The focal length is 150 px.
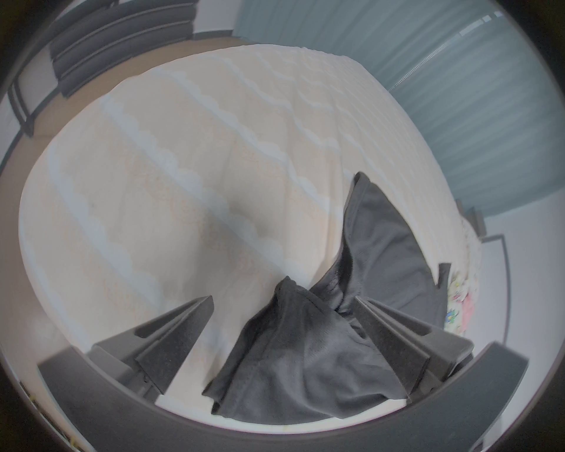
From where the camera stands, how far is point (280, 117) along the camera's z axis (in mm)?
160

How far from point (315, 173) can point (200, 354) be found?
194mm

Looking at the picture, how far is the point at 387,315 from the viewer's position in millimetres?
63

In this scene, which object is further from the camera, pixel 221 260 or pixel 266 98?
pixel 266 98

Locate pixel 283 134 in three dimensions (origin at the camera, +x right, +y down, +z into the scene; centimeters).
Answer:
(0.2, -10.3, 15.5)

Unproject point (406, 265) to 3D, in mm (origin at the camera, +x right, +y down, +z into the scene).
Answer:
(202, 64, 201)

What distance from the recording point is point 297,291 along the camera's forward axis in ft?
0.390

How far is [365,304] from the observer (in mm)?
78

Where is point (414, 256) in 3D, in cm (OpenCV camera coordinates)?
(23.7, 5.3, 21.7)

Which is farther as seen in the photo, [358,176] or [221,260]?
[358,176]

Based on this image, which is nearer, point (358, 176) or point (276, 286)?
point (276, 286)

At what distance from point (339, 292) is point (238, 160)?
0.483ft

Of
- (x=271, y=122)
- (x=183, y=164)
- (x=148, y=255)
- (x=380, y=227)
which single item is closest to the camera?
(x=148, y=255)

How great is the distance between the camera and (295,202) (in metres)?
0.141

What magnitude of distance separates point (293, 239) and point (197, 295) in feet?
0.283

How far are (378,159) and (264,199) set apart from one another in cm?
24.4

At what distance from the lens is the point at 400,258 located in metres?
0.194

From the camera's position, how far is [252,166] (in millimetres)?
131

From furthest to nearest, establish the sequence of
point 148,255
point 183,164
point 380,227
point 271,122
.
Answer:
point 380,227 > point 271,122 > point 183,164 > point 148,255

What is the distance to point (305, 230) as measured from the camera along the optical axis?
0.455 ft

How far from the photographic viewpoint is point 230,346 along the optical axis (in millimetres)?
91

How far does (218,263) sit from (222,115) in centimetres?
14.4

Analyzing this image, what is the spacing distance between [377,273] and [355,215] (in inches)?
2.99
